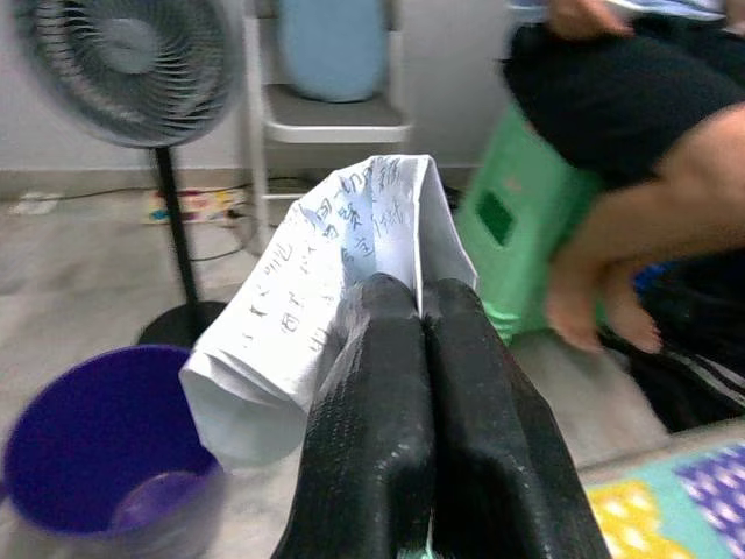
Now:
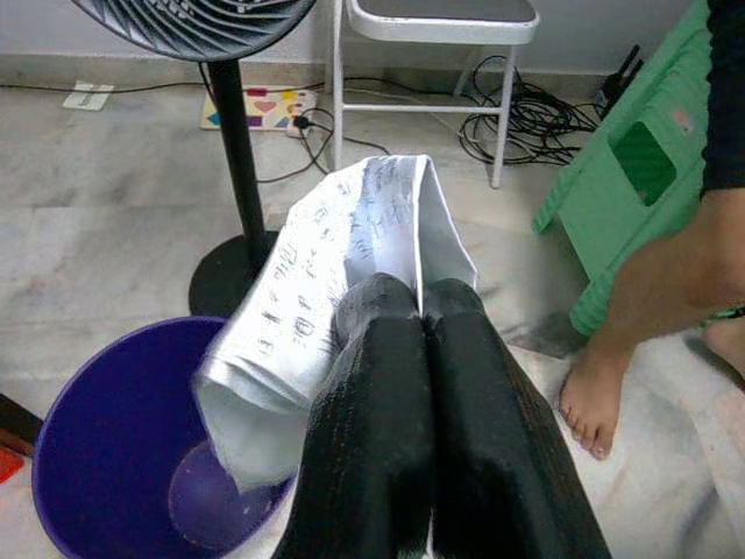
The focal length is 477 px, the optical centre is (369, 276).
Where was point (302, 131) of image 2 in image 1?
[232, 221]
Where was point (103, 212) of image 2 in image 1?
[48, 297]
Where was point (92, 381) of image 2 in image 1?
[52, 402]
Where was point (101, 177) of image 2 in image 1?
[48, 268]
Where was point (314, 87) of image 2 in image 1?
[243, 187]
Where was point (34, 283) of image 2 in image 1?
out of view
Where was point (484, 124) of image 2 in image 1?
hidden
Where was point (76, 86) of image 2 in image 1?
[25, 196]
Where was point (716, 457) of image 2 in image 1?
[593, 449]
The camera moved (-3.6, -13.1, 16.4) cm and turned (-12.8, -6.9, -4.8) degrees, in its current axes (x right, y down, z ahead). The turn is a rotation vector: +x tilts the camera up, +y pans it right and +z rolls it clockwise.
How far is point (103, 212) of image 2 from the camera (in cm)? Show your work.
Match in image 1: (48, 297)
Lens distortion: small
Corrected for the turn = (48, 297) rotated by (12.8, 6.9, 4.8) degrees = (124, 168)
Disparity in y = 168 − 212 = -44 px
Pixels from centre = 168 − 276 = -108 px
Depth = (focal length × move down − pixels from centre × move ahead) ÷ disparity = (477 × (-13.1) − (-108) × 16.4) ÷ (-44) = (-6248.7 − (-1771.2)) ÷ (-44) = -4477.5 ÷ (-44) = 101.8 cm
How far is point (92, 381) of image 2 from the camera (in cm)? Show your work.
Match in image 1: (52, 402)
Lens distortion: small
Corrected for the turn = (52, 402) rotated by (12.8, 6.9, 4.8) degrees = (132, 266)
Disparity in y = 266 − 381 = -115 px
Pixels from centre = 266 − 276 = -10 px
Depth = (focal length × move down − pixels from centre × move ahead) ÷ disparity = (477 × (-13.1) − (-10) × 16.4) ÷ (-115) = (-6248.7 − (-164)) ÷ (-115) = -6084.7 ÷ (-115) = 52.9 cm
